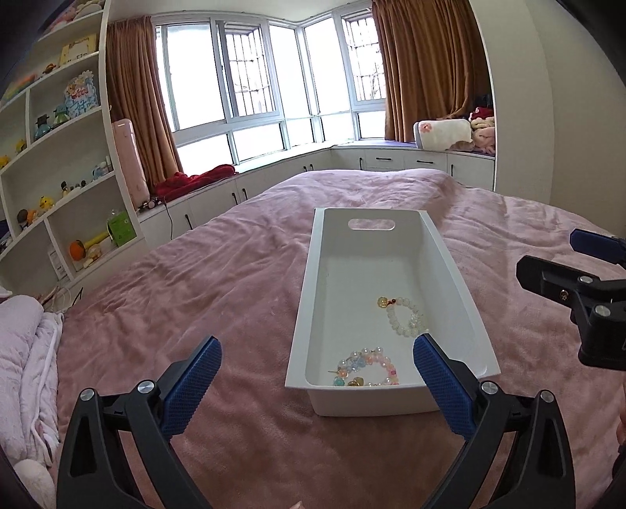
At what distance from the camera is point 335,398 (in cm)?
17.8

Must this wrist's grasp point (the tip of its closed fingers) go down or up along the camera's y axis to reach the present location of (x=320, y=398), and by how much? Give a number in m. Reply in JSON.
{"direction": "down", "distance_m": 0.072}

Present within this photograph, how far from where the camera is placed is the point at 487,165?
1.220 meters

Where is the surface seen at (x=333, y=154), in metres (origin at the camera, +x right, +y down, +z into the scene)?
(0.163, -1.085, 2.059)

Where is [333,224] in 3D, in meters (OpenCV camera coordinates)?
(0.029, -0.076, 0.392)

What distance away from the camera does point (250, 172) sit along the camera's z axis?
1499mm

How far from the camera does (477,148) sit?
49.52 inches

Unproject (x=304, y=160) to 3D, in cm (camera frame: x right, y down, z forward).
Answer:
(-9.5, -90.4, 184.0)

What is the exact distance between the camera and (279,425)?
0.214 m

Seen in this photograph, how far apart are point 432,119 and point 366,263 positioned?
6.986 feet

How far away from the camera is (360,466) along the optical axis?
0.172 metres

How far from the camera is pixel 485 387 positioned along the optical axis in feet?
0.200

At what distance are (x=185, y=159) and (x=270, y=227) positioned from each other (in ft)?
5.126

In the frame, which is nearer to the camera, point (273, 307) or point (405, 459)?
point (405, 459)

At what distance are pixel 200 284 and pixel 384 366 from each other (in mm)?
434

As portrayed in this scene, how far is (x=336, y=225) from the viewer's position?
39.4 centimetres

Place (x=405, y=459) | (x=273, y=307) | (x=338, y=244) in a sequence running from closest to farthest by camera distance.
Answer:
1. (x=405, y=459)
2. (x=273, y=307)
3. (x=338, y=244)

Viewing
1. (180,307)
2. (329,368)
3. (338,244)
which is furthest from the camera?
(180,307)

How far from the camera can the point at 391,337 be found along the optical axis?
0.994 feet

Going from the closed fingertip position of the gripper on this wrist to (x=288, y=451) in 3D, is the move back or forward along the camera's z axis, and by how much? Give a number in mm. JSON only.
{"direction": "forward", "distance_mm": 60}

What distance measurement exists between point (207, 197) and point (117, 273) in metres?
0.807

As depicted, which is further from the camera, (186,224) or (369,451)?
(186,224)

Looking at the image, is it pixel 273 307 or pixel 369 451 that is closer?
pixel 369 451

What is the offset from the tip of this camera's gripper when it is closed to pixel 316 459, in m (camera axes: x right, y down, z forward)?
(0.001, 0.150, 0.052)

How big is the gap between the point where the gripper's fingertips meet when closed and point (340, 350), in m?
0.180

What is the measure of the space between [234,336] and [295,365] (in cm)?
18.5

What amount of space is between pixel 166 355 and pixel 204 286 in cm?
20.6
